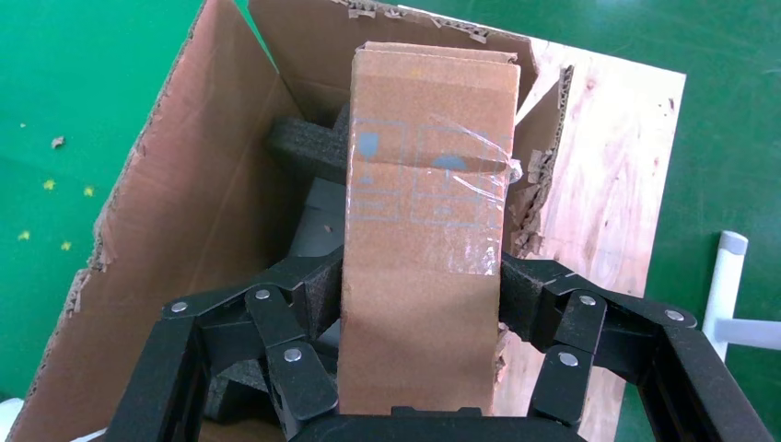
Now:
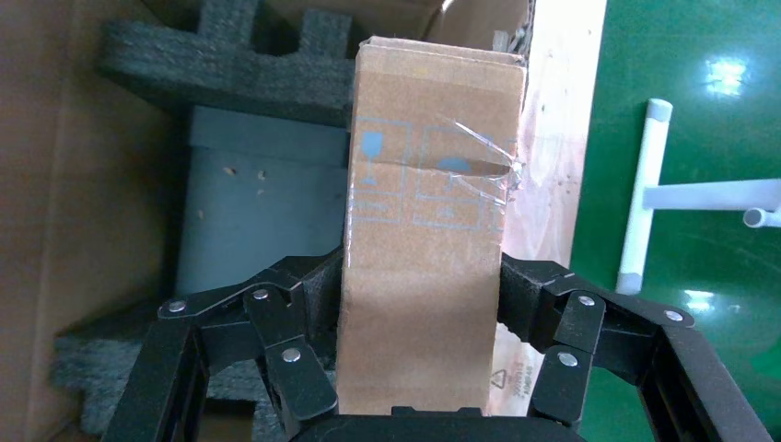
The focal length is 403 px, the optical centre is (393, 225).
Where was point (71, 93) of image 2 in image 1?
[245, 157]
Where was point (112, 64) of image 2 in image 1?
[273, 142]
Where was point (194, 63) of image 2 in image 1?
[326, 148]
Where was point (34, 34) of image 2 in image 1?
[239, 120]
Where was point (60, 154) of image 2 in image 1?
[227, 195]
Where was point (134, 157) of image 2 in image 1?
[266, 207]
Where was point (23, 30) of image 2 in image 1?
[235, 118]
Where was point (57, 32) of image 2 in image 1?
[250, 120]
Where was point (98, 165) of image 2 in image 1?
[244, 207]
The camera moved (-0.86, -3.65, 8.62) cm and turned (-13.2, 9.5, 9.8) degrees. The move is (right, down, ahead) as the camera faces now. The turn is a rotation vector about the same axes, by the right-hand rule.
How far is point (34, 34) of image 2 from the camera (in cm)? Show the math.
Match in image 1: (239, 120)
Lens distortion: small
Corrected for the turn = (239, 120) rotated by (13.2, -9.5, -9.8) degrees = (110, 38)
Shift in x = 110 − 34 = 76 px
Pixels from centre = 110 − 393 = -283 px
Depth = (focal length × move right − pixels from centre × move ahead) / shift = (403 × (-0.86) − (-283) × 8.62) / 76 = (-346.58 − (-2439.46)) / 76 = 2092.88 / 76 = 27.5 cm
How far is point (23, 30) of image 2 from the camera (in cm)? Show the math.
Match in image 1: (235, 118)
Lens distortion: small
Corrected for the turn = (235, 118) rotated by (13.2, -9.5, -9.8) degrees = (104, 36)
Shift in x = 104 − 23 = 81 px
Pixels from centre = 104 − 393 = -289 px
Depth = (focal length × move right − pixels from centre × move ahead) / shift = (403 × (-0.86) − (-289) × 8.62) / 81 = (-346.58 − (-2491.18)) / 81 = 2144.6 / 81 = 26.5 cm
